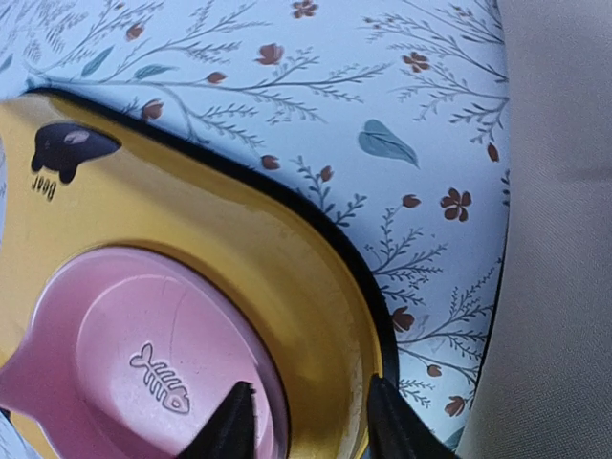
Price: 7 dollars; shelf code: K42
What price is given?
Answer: 7 dollars
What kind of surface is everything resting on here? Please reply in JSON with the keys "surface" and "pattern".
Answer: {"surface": "white cloth or covering", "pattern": "leafy branches and small reddish-brown flowers"}
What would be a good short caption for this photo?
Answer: Gripper over a pink fishbone bowl
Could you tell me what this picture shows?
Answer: A pink bowl with a fishbone design sits on a yellow, black-edged mat or tray with a dark animal figure on it, on a white cloth patterned with leaves and flowers, with dark gripper tips at the bottom edge.
Pick the nearer of pixel (468, 118) and pixel (77, 253).
Answer: Pixel (77, 253).
